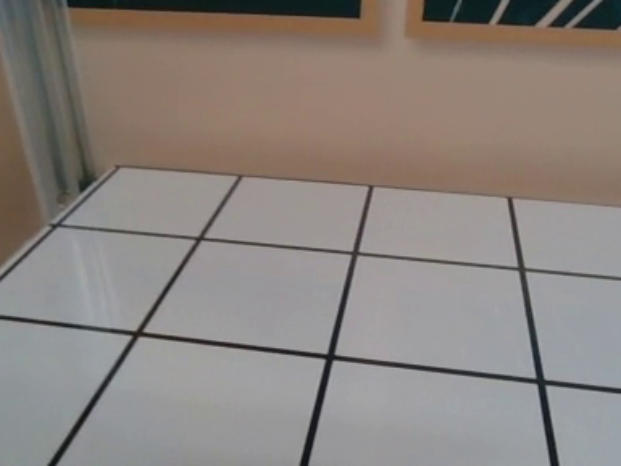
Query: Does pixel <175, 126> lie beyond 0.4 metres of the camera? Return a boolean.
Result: True
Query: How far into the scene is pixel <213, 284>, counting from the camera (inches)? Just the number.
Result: 14.3
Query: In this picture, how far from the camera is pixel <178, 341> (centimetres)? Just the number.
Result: 31.8
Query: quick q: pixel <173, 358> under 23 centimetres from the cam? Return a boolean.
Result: False
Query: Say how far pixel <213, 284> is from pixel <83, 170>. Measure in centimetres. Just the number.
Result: 22.2
